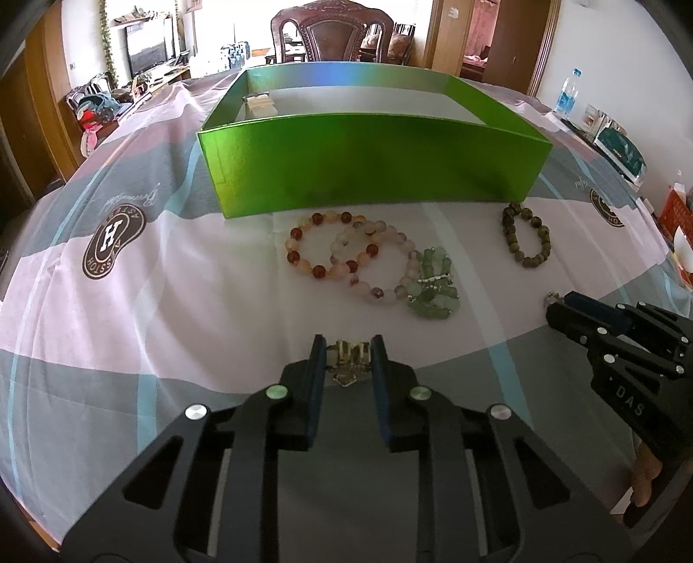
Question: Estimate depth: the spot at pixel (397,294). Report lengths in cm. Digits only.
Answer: 15.2

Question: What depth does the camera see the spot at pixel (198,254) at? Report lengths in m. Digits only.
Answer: 0.158

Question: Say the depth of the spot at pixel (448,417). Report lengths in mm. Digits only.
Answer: 64

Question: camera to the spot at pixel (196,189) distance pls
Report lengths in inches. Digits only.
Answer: 7.9

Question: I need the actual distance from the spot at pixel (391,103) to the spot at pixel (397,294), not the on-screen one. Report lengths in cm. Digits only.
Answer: 27.8

